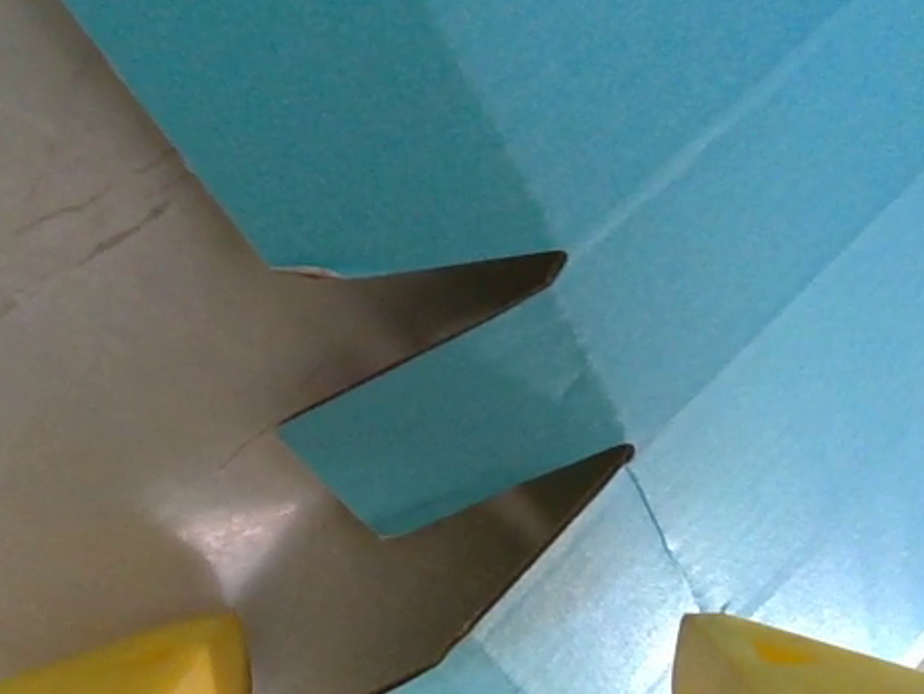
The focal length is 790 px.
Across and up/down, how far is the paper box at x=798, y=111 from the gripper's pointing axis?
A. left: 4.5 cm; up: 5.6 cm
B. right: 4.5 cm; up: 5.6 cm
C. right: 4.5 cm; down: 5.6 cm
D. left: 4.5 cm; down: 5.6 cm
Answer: B
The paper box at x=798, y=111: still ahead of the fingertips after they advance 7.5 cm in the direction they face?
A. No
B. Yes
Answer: A
